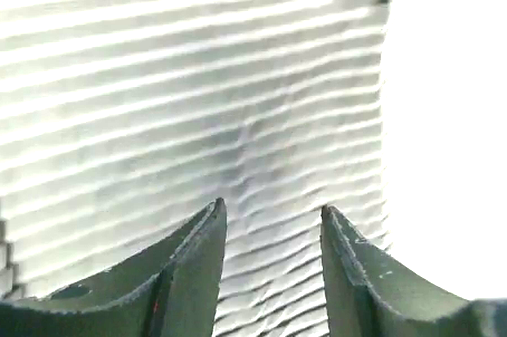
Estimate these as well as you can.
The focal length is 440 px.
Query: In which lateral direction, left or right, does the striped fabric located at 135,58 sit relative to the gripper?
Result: left
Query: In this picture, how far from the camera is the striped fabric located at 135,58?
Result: 18.3cm
